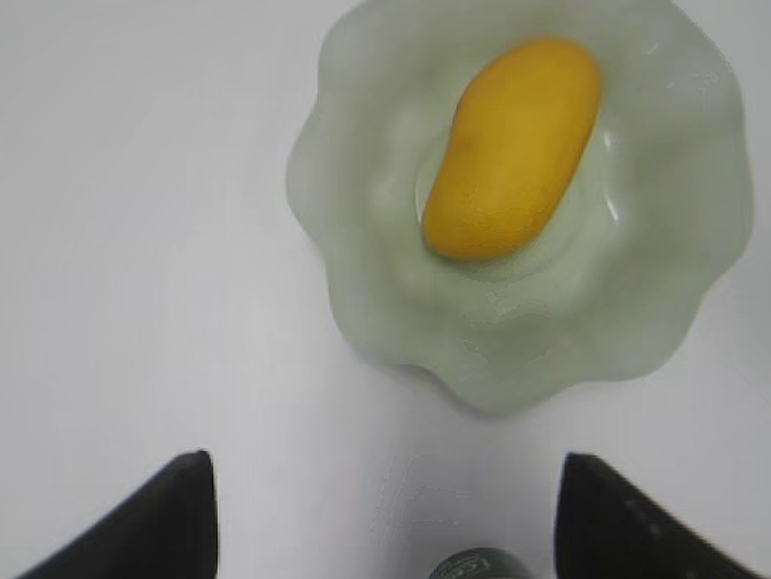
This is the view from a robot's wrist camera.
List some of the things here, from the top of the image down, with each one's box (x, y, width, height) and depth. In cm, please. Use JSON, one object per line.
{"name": "pale green bowl", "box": [287, 0, 466, 413], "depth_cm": 34.2}
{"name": "yellow mango", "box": [422, 37, 181, 225], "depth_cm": 31.8}

